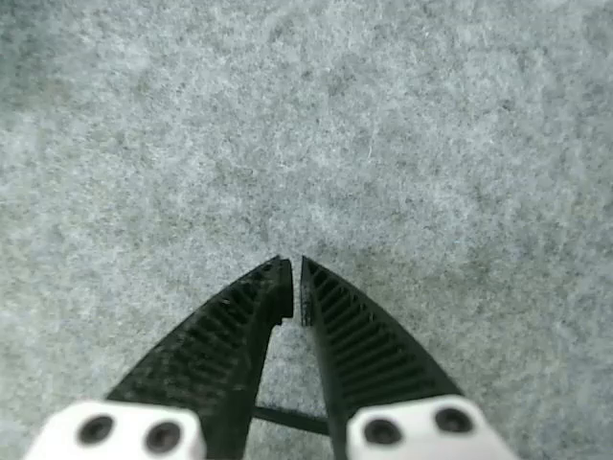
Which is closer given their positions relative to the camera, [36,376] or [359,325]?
[359,325]

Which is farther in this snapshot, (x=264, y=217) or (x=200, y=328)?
(x=264, y=217)

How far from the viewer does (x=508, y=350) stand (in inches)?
5.27

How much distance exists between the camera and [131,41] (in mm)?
136

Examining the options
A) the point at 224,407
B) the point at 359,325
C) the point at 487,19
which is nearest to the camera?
the point at 224,407

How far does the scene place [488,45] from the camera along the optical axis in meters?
0.13

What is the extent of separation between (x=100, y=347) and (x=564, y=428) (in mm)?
146

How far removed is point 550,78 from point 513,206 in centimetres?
4.1

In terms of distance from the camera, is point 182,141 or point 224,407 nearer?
point 224,407

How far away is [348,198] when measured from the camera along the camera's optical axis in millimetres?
135

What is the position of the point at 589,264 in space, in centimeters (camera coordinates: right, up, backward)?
(8.8, -1.2, -13.4)

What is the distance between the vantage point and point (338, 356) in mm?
93

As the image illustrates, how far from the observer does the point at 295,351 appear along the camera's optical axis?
0.14 meters

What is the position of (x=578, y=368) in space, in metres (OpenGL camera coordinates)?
(0.085, -0.044, -0.134)

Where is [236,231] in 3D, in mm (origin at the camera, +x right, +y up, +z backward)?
(-20, -2, -136)

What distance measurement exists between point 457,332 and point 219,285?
2.95 inches

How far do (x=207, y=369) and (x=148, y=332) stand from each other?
0.187 feet

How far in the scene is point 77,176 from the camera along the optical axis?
0.450 ft

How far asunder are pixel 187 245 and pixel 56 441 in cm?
7.3

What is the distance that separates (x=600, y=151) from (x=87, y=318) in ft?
0.55

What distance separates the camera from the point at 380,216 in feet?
0.44

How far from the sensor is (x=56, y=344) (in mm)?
137

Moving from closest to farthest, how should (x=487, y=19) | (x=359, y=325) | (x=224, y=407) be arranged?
1. (x=224, y=407)
2. (x=359, y=325)
3. (x=487, y=19)
